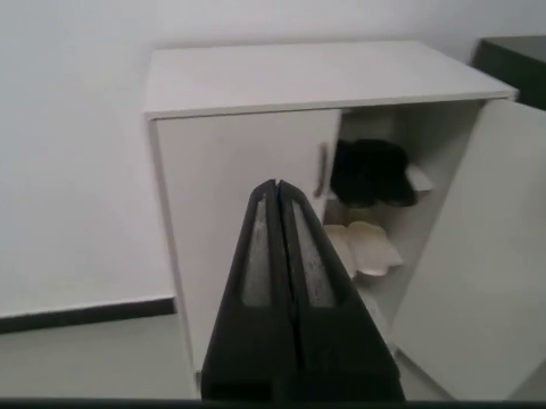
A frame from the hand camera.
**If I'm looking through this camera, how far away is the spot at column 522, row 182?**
54.4 cm

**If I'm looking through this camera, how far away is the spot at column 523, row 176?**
54.0 cm

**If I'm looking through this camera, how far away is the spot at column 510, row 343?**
65.1 cm

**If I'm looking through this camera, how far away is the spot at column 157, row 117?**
41.7 cm

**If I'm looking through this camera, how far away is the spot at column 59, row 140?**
69.3 cm

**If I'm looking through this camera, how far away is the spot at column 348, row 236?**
84.7 cm

